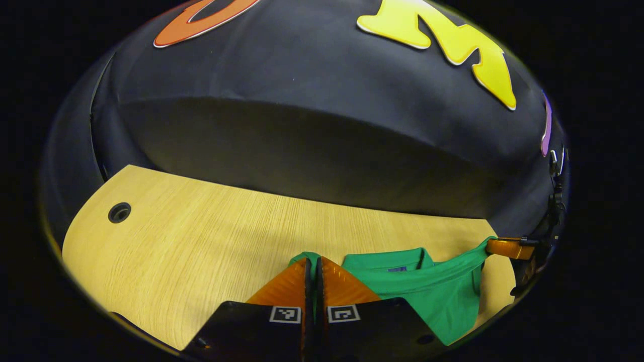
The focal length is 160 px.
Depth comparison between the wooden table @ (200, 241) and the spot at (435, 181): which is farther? I think the spot at (435, 181).
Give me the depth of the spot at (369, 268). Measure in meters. 0.209 meters.
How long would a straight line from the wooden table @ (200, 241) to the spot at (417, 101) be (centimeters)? Straight line: 37.1 centimeters.
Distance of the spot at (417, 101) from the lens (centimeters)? 14.5 centimeters or so.
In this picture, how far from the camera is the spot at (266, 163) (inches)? Estimated at 8.9 inches.
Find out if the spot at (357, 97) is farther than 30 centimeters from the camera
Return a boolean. false
